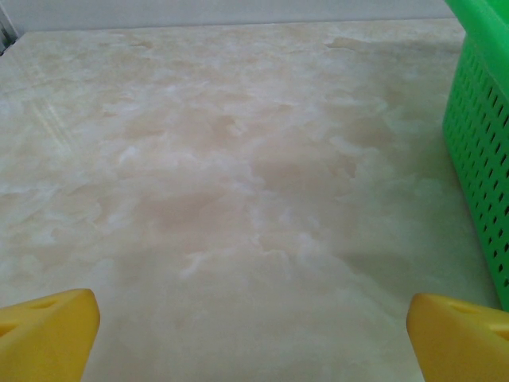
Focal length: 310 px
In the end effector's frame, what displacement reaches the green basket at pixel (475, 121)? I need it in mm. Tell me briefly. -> Roughly 124 mm right, 33 mm up and 103 mm forward.
